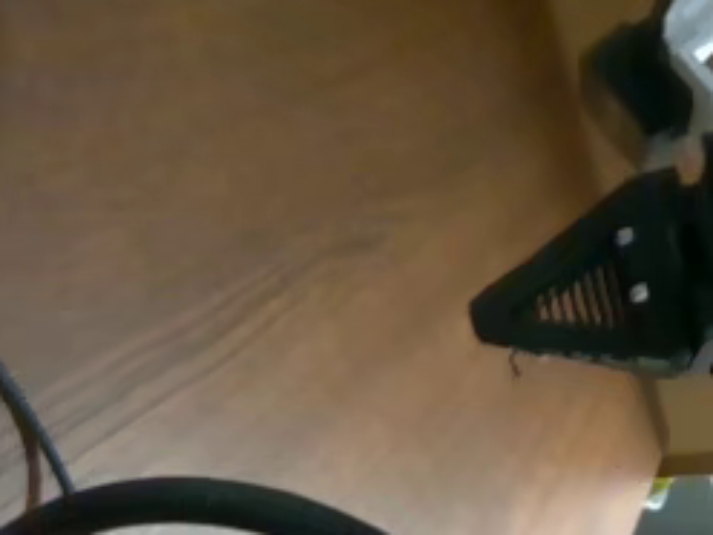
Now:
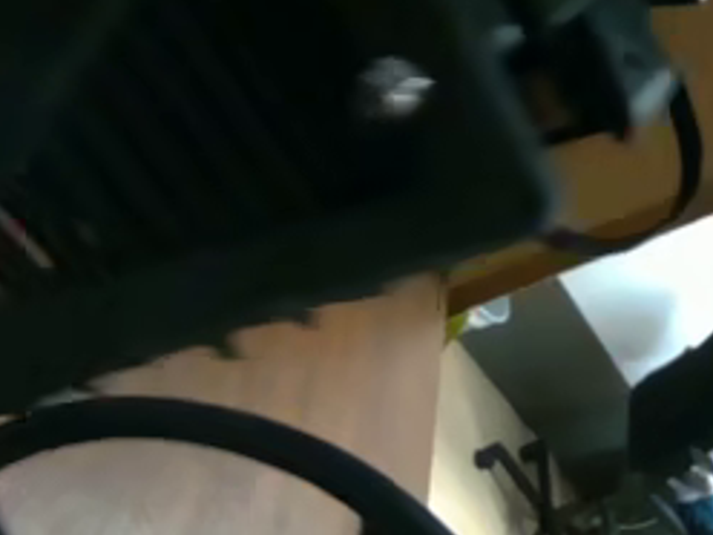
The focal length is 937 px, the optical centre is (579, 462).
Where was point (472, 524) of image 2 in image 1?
out of view
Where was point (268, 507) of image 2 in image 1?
out of view
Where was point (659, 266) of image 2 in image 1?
out of view
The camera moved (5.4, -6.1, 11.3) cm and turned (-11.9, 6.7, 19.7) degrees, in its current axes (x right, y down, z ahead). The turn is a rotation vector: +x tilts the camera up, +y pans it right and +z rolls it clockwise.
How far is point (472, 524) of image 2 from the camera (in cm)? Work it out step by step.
Match in image 1: out of view, so can't triangulate
Estimated depth ~ 266.9 cm
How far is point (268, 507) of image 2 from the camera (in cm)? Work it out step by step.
Match in image 1: out of view, so can't triangulate
Estimated depth ~ 52.8 cm
